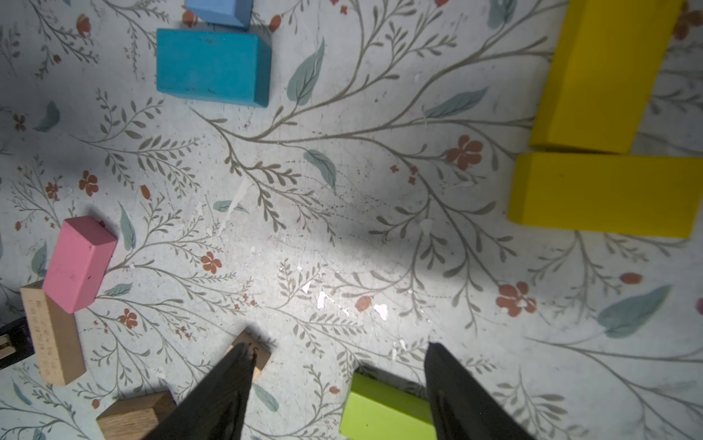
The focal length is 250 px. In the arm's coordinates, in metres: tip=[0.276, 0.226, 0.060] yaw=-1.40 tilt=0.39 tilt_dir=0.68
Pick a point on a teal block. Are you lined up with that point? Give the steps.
Teal block: at (211, 66)
Spot straight below the gripper: (360, 296)
Error right in the image ≈ -0.077 m
Error up in the image ≈ 0.117 m
Image right, in the arm's axes = (cos(yaw), sin(yaw)) = (cos(-1.40), sin(-1.40)) = (0.170, -0.985)
Image up, in the arm's axes = (-sin(yaw), cos(yaw)) = (0.985, 0.170)
Move = error right * image right + error up * image up = -0.077 * (0.170, -0.985) + 0.117 * (0.985, 0.170) = (0.102, 0.096) m
Target = tip + move = (0.276, 0.226) + (0.102, 0.096) = (0.378, 0.322) m
Length of the move = sqrt(0.102^2 + 0.096^2) = 0.140 m
Lined up (within 0.02 m)? 0.140 >= 0.02, so no
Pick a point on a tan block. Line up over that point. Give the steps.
Tan block: at (52, 324)
Spot straight below the gripper: (360, 296)
Error right in the image ≈ -0.231 m
Error up in the image ≈ -0.038 m
Image right, in the arm's axes = (cos(yaw), sin(yaw)) = (cos(-1.40), sin(-1.40)) = (0.170, -0.985)
Image up, in the arm's axes = (-sin(yaw), cos(yaw)) = (0.985, 0.170)
Move = error right * image right + error up * image up = -0.231 * (0.170, -0.985) + (-0.038) * (0.985, 0.170) = (-0.077, 0.221) m
Target = tip + move = (0.276, 0.226) + (-0.077, 0.221) = (0.199, 0.447) m
Length of the move = sqrt((-0.077)^2 + 0.221^2) = 0.234 m
Lined up to begin with (within 0.02 m)? 0.234 >= 0.02, so no
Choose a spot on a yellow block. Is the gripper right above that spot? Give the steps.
Yellow block: at (616, 34)
Spot straight below the gripper: (360, 296)
Error right in the image ≈ 0.100 m
Error up in the image ≈ 0.115 m
Image right, in the arm's axes = (cos(yaw), sin(yaw)) = (cos(-1.40), sin(-1.40)) = (0.170, -0.985)
Image up, in the arm's axes = (-sin(yaw), cos(yaw)) = (0.985, 0.170)
Move = error right * image right + error up * image up = 0.100 * (0.170, -0.985) + 0.115 * (0.985, 0.170) = (0.130, -0.079) m
Target = tip + move = (0.276, 0.226) + (0.130, -0.079) = (0.406, 0.147) m
Length of the move = sqrt(0.130^2 + (-0.079)^2) = 0.152 m
Lined up (within 0.02 m)? 0.152 >= 0.02, so no
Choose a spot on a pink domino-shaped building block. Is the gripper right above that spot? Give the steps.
Pink domino-shaped building block: at (86, 243)
Spot straight below the gripper: (360, 296)
Error right in the image ≈ -0.180 m
Error up in the image ≈ 0.024 m
Image right, in the arm's axes = (cos(yaw), sin(yaw)) = (cos(-1.40), sin(-1.40)) = (0.170, -0.985)
Image up, in the arm's axes = (-sin(yaw), cos(yaw)) = (0.985, 0.170)
Move = error right * image right + error up * image up = -0.180 * (0.170, -0.985) + 0.024 * (0.985, 0.170) = (-0.007, 0.181) m
Target = tip + move = (0.276, 0.226) + (-0.007, 0.181) = (0.269, 0.407) m
Length of the move = sqrt((-0.007)^2 + 0.181^2) = 0.181 m
Lined up (within 0.02 m)? 0.181 >= 0.02, so no
